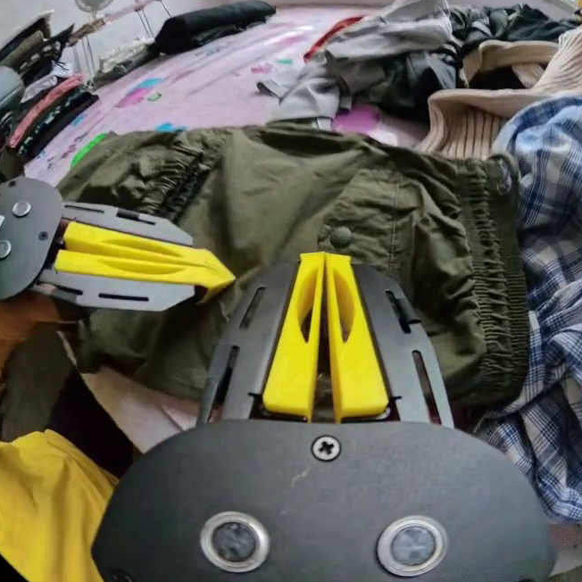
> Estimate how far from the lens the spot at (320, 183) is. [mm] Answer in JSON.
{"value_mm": 270}
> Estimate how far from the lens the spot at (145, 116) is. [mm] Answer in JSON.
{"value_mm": 530}
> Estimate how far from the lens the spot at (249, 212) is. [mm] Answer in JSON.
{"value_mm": 263}
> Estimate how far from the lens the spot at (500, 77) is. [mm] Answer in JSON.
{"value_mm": 327}
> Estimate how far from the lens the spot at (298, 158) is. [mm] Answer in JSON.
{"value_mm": 297}
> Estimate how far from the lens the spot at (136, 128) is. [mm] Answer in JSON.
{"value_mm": 506}
